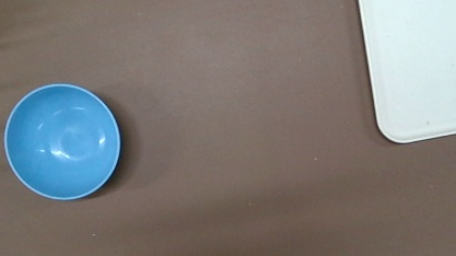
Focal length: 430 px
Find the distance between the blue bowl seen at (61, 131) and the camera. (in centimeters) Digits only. 52.1
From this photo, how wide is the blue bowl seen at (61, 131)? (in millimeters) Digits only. 130
